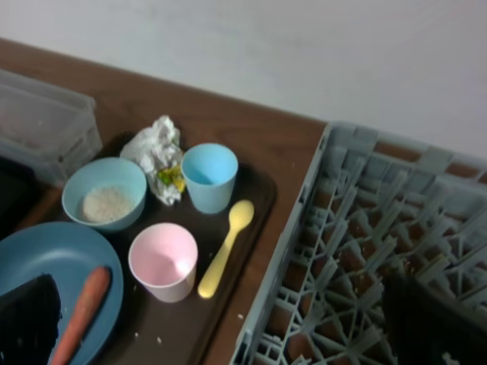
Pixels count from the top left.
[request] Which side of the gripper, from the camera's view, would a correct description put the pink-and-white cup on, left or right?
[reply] left
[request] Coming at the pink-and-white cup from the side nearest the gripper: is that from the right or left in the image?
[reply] right
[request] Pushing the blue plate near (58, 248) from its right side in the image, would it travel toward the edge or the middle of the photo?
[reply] the edge
